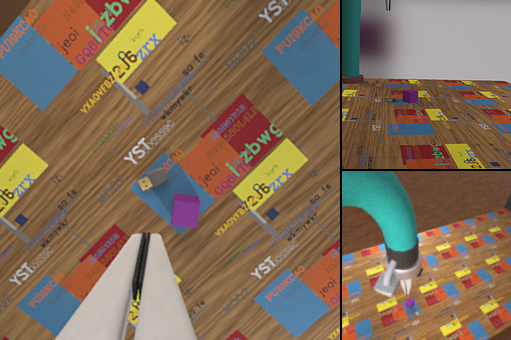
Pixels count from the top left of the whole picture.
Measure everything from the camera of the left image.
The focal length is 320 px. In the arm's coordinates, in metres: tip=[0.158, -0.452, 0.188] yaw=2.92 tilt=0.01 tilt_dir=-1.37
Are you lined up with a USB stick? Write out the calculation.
USB stick: pixel (154, 178)
Spot straight below the gripper: (163, 155)
Gap right in the image ≈ -0.009 m
Gap up in the image ≈ -0.025 m
Image right, in the arm's axes = (cos(yaw), sin(yaw)) = (cos(2.92), sin(2.92)) = (-0.976, 0.220)
Image up, in the arm's axes = (-sin(yaw), cos(yaw)) = (-0.220, -0.976)
Move = gap right × image right + gap up × image up = -0.009 × (-0.976, 0.220) + (-0.025) × (-0.220, -0.976) = (0.014, 0.022) m
Target = tip + move = (0.158, -0.452) + (0.014, 0.022) = (0.172, -0.430) m
Length of the move = √(0.014² + 0.022²) = 0.026 m
Lined up (within 0.02 m)? 0.026 ≥ 0.02, so no
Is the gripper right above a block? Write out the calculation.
Block: pixel (185, 211)
Spot straight below the gripper: (163, 155)
Gap right in the image ≈ 0.023 m
Gap up in the image ≈ -0.052 m
Image right, in the arm's axes = (cos(yaw), sin(yaw)) = (cos(2.92), sin(2.92)) = (-0.976, 0.220)
Image up, in the arm's axes = (-sin(yaw), cos(yaw)) = (-0.220, -0.976)
Move = gap right × image right + gap up × image up = 0.023 × (-0.976, 0.220) + (-0.052) × (-0.220, -0.976) = (-0.011, 0.056) m
Target = tip + move = (0.158, -0.452) + (-0.011, 0.056) = (0.147, -0.396) m
Length of the move = √((-0.011)² + 0.056²) = 0.057 m
Lined up (within 0.02 m)? 0.057 ≥ 0.02, so no
